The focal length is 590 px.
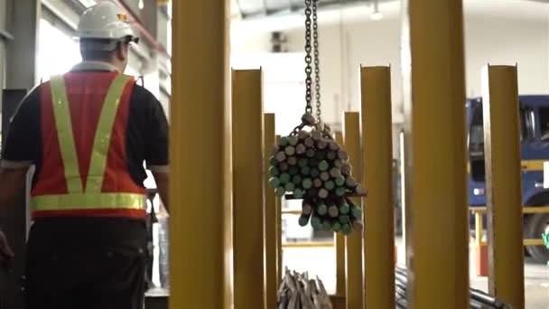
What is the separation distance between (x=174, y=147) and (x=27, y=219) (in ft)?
6.09

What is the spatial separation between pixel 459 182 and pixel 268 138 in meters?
2.73

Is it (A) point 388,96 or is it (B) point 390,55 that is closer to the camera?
(A) point 388,96

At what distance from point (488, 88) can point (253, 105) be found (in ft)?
5.13

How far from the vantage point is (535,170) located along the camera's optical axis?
9.34m

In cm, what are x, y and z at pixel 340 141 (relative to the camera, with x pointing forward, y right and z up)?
(576, 65, 13)

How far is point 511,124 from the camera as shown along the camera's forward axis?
12.4 ft

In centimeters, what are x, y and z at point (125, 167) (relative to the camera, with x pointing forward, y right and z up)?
(225, -57, -5)

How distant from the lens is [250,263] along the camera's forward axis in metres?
3.15

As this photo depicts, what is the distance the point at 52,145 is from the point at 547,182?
5189mm

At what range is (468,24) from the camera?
567 inches

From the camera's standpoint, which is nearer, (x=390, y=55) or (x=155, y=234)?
(x=155, y=234)

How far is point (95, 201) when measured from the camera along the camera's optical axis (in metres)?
2.20

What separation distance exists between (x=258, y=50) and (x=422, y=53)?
42.0 ft

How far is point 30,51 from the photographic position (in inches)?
205

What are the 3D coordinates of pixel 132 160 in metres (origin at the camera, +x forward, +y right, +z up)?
(2.28, -0.55, -0.02)

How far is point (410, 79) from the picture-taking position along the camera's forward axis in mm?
1945

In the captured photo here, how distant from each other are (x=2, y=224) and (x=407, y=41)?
250 cm

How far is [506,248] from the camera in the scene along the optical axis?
372cm

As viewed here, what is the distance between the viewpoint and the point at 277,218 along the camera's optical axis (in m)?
4.76

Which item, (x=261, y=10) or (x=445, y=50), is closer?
(x=445, y=50)

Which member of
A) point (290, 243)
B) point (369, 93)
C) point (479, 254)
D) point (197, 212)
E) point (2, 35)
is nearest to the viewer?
point (197, 212)

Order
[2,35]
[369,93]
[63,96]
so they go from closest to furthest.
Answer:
[63,96]
[369,93]
[2,35]
